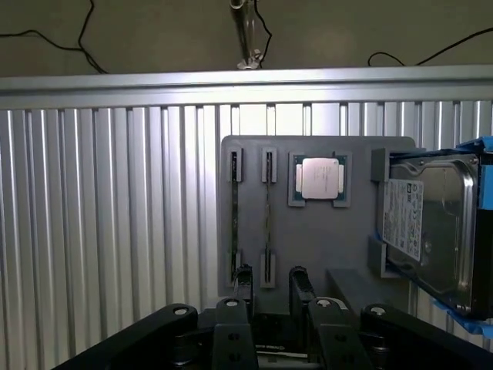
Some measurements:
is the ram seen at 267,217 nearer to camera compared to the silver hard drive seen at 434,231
No
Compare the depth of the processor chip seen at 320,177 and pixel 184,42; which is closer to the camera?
processor chip seen at 320,177
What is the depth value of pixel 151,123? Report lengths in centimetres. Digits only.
34.0
